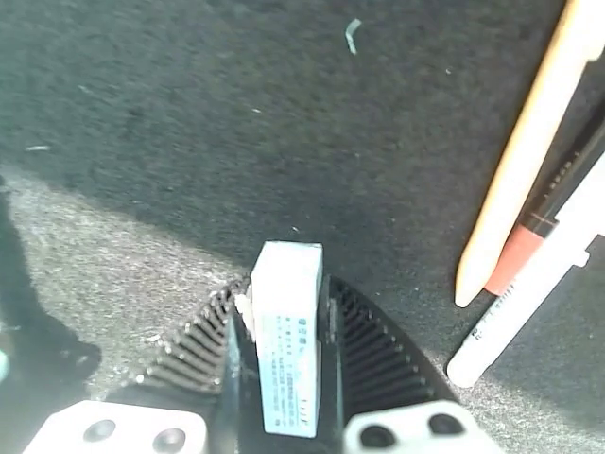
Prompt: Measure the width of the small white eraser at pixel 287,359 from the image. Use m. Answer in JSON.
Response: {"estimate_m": 0.018}

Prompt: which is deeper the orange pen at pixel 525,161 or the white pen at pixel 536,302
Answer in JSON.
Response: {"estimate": "white pen"}

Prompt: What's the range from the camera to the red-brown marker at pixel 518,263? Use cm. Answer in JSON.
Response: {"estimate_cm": 14.9}

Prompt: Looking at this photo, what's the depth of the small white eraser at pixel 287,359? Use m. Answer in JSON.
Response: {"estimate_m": 0.124}

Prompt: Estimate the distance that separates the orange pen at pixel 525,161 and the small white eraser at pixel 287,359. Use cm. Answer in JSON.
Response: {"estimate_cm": 9.4}

